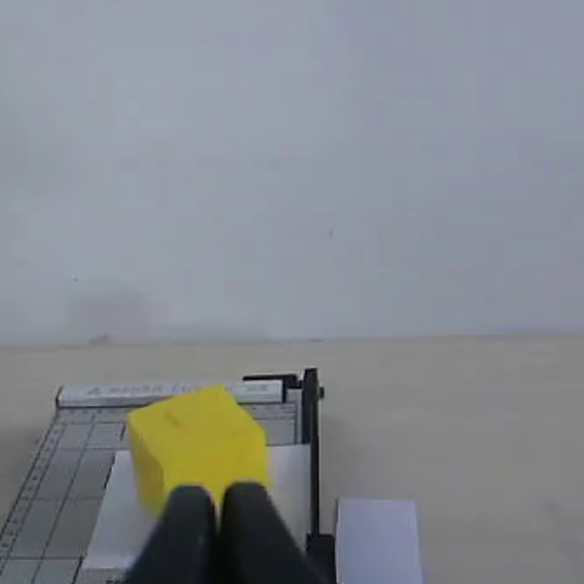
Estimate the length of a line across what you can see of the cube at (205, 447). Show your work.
True size ≈ 7.6 cm
Edge pixels: (133, 460), (265, 437)
Size in pixels = √((265 − 133)² + (460 − 437)²) = 134 px
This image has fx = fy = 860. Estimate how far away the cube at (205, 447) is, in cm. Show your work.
Depth = focal length × true size ÷ size in pixels = 860 × 7.6 ÷ 134 = 48.8 cm
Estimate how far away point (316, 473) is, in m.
0.519
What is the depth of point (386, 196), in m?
0.680
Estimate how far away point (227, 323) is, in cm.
75.8
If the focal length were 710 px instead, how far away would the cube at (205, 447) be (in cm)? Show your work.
Depth = focal length × true size ÷ size in pixels = 710 × 7.6 ÷ 134 = 40.3 cm
